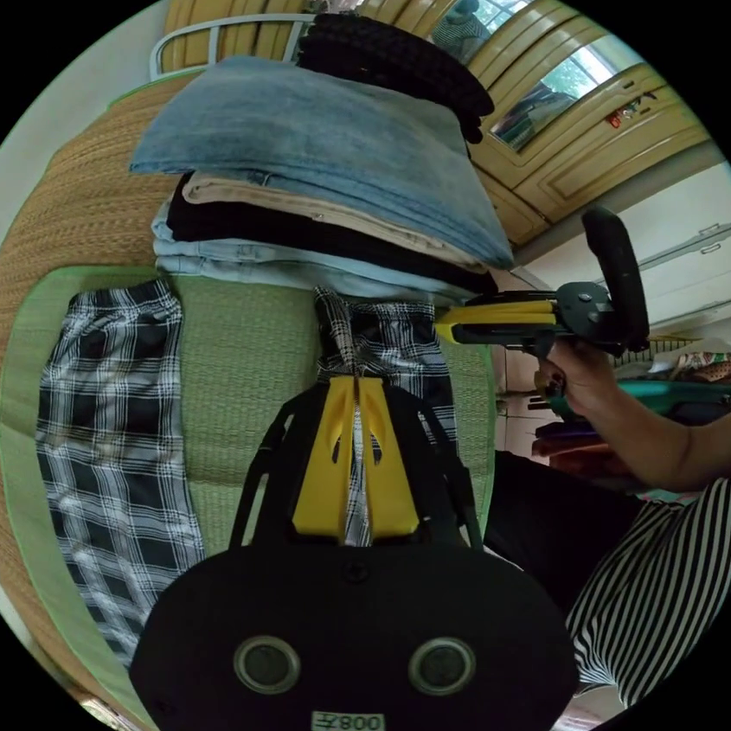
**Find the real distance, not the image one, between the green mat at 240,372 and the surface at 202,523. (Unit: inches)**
approximately 9.8 in

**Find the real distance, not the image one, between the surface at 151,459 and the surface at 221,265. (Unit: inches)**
approximately 12.7 in

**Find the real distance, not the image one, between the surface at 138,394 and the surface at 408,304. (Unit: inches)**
approximately 18.3 in

